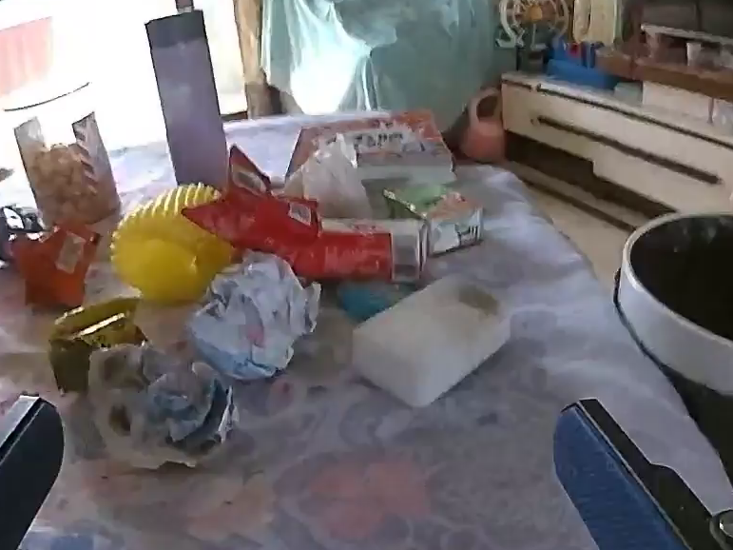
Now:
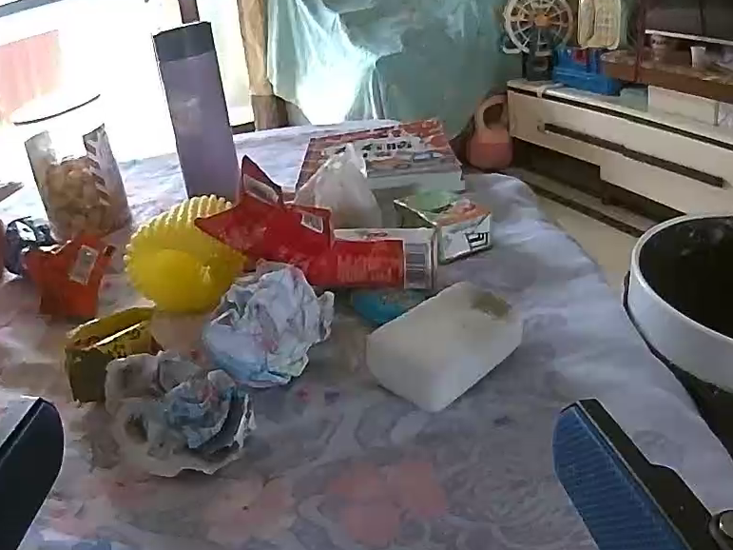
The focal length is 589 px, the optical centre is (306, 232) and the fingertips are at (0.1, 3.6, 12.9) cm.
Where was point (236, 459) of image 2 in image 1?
[218, 452]
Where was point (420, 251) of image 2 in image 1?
[409, 244]
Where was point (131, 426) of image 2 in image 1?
[114, 418]
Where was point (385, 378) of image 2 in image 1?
[371, 373]
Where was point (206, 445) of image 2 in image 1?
[189, 438]
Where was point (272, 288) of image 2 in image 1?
[257, 280]
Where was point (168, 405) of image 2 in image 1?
[151, 397]
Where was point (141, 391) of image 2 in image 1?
[124, 382]
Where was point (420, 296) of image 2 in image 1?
[407, 290]
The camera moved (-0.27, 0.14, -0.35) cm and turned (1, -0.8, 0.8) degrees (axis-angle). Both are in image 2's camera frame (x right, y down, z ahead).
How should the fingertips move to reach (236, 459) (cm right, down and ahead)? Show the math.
Same point in image 1: (218, 452)
Lens distortion: small
With the camera's turn undone = (218, 452) rotated by (-1, 0.8, -0.8) degrees = (229, 465)
Parallax in x = 229 - 236 = -7 px, too small to triangulate
Estimated depth ≈ 25.6 cm
Right of the camera ≈ -3.2 cm
Down from the camera ≈ 10.5 cm
From the fingertips = (right, down, depth) - fingertips = (-3.2, 10.5, 25.6) - (0.1, 3.6, 12.9) = (-3.3, 6.9, 12.7) cm
Between the fingers? no
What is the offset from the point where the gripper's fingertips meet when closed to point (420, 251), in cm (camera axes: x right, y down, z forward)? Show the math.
Same point in image 1: (409, 244)
Lens distortion: small
With the camera's turn undone = (409, 244) rotated by (-1, 0.8, -0.8) degrees = (418, 253)
Parallax in x = 418 - 420 = -2 px, too small to triangulate
Estimated depth ≈ 34.8 cm
Right of the camera = (x - centre x) · depth / focal length = (420 - 306) · 34.8 / 589 = 6.7 cm
Down from the camera = (y - centre y) · depth / focal length = (251 - 232) · 34.8 / 589 = 1.1 cm
From the fingertips = (right, down, depth) - fingertips = (6.7, 1.1, 34.8) - (0.1, 3.6, 12.9) = (6.6, -2.5, 21.9) cm
Between the fingers? no
